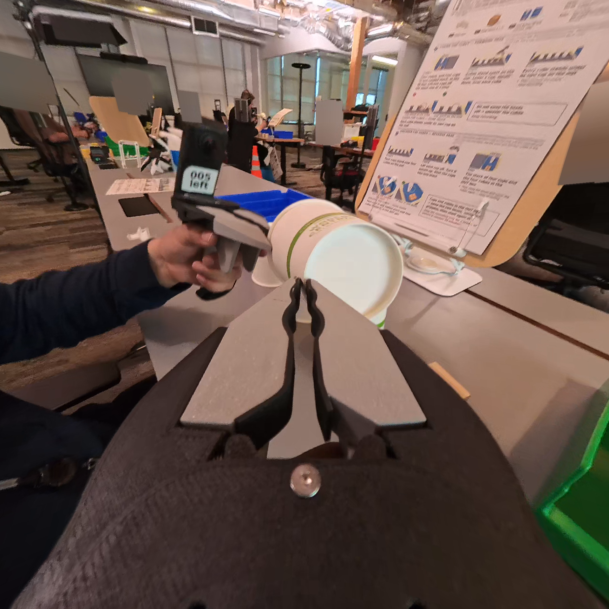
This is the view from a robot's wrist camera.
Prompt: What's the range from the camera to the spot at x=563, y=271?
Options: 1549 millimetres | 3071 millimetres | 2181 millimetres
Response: 1549 millimetres

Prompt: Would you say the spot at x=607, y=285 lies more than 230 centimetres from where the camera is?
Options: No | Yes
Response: No

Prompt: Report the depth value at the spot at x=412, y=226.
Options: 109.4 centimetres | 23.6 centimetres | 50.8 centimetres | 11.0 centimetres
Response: 50.8 centimetres

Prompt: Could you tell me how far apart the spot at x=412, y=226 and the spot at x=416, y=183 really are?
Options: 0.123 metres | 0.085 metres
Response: 0.085 metres

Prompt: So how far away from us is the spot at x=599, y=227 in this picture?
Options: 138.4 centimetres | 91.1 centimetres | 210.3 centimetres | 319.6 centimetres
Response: 138.4 centimetres

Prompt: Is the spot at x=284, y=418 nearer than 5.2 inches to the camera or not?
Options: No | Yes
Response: Yes

